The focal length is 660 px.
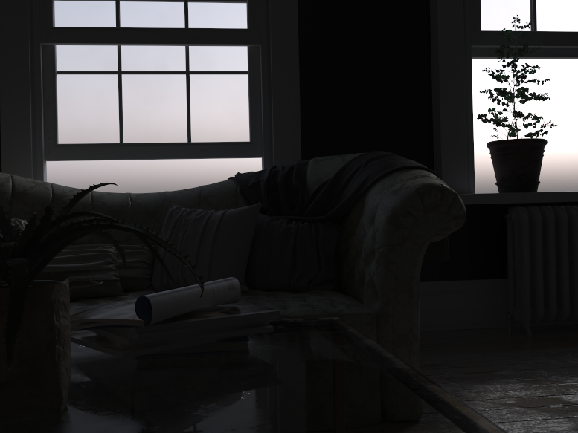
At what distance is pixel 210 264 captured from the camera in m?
3.16

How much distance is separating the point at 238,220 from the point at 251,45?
1478 mm

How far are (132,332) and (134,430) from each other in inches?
13.8

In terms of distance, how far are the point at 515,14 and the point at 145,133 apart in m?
2.60

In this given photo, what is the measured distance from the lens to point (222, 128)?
4233 mm

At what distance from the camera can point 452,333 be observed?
4373 millimetres

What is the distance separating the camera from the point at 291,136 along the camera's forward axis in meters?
4.20

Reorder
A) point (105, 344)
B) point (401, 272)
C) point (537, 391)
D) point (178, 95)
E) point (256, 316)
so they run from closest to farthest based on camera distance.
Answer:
point (105, 344), point (256, 316), point (401, 272), point (537, 391), point (178, 95)

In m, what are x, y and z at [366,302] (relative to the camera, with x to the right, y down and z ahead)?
(0.33, 0.37, 2.86)

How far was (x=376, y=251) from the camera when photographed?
2820 mm

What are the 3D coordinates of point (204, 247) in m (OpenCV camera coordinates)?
(-0.41, 0.15, 3.19)

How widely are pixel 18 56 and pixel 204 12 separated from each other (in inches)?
46.1

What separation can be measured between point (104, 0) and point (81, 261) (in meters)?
1.86

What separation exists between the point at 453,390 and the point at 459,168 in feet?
5.77

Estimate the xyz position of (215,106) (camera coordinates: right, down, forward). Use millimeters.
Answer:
(-475, -710, 4226)

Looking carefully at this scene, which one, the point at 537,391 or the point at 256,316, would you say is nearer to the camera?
the point at 256,316

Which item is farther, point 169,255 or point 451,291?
point 451,291

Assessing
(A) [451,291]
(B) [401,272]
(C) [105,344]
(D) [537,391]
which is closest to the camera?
(C) [105,344]

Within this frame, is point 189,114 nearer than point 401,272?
No

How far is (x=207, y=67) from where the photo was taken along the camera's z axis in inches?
166

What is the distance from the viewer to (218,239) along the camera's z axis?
3.19m

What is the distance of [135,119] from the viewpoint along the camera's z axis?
4.14m

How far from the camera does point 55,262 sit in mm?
3003
